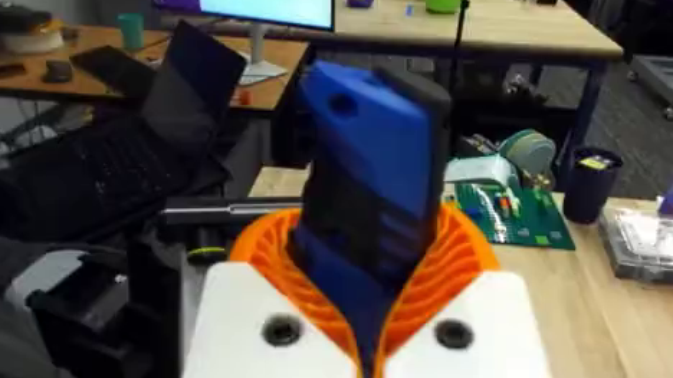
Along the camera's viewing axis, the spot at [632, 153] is 345 cm out.
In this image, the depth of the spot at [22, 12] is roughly 198 cm.
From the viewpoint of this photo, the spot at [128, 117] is 114 cm away.
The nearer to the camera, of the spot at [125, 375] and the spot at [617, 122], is the spot at [125, 375].
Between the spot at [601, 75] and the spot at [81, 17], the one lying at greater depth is the spot at [81, 17].
